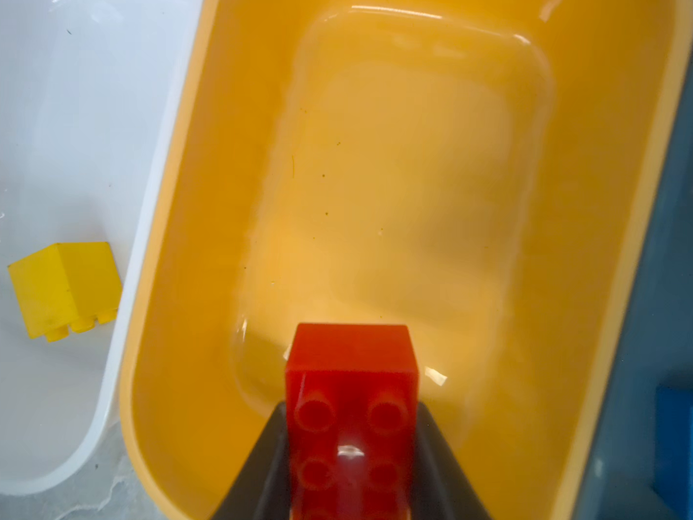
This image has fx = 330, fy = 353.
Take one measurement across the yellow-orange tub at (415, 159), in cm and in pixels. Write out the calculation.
Actual span ~ 16.2 cm
Opposite edges: (165, 172), (631, 279)
Apparent span = sqrt((631 - 165)**2 + (279 - 172)**2) = 478 px
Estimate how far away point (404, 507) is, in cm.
8.0
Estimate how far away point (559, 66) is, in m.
0.155
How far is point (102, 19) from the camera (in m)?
0.199
